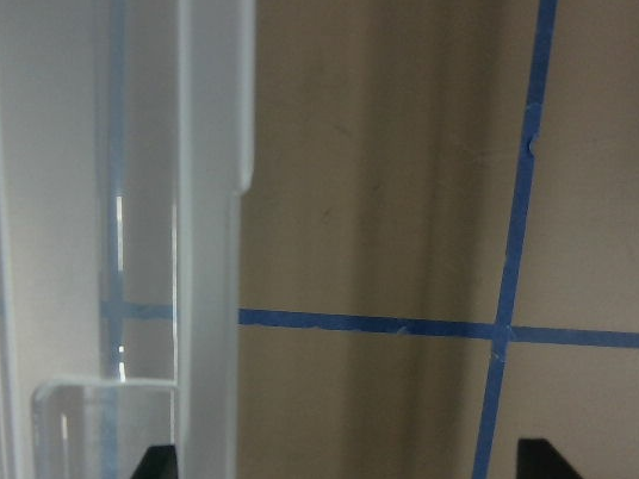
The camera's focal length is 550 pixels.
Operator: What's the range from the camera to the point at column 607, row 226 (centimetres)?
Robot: 33.2 centimetres
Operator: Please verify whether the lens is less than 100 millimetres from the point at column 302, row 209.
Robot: No
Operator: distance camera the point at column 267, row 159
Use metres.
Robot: 0.316 metres
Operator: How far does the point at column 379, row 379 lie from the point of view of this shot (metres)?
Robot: 0.343 metres
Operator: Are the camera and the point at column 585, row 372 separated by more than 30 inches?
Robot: No
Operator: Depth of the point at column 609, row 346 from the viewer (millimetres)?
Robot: 345 millimetres
